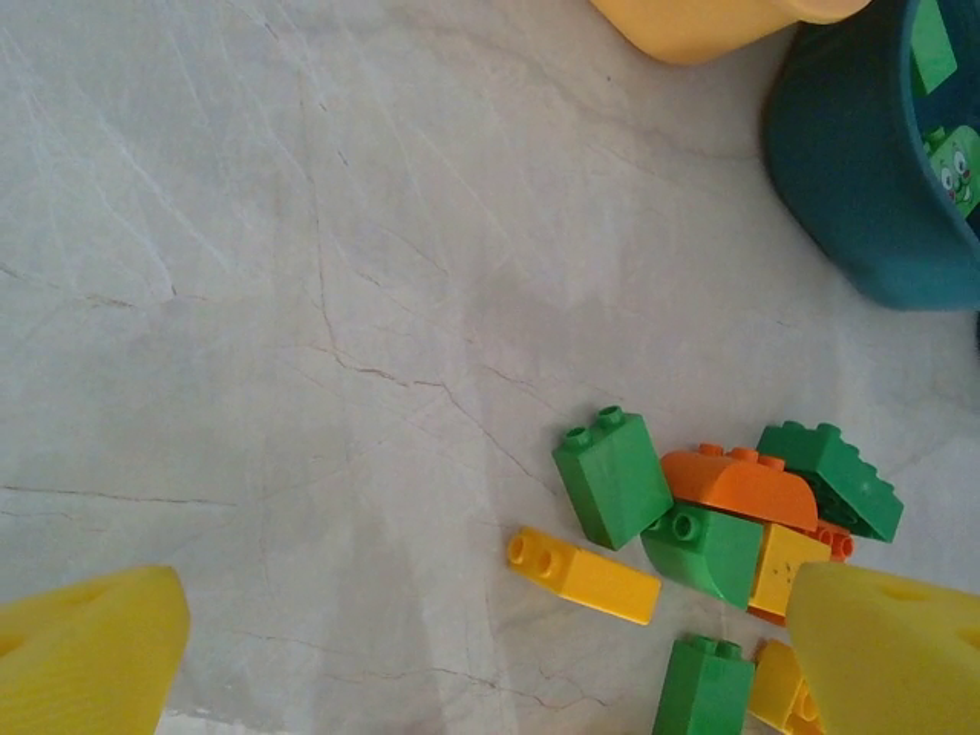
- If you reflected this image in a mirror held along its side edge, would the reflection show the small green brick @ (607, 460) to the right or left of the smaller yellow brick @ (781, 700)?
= right
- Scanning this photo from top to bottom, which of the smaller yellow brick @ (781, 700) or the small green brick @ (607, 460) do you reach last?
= the smaller yellow brick
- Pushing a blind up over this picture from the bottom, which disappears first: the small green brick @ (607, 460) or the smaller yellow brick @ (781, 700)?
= the smaller yellow brick
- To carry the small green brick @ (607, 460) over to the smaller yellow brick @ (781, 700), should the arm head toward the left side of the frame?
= no
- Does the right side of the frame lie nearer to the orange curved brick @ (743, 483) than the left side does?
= yes
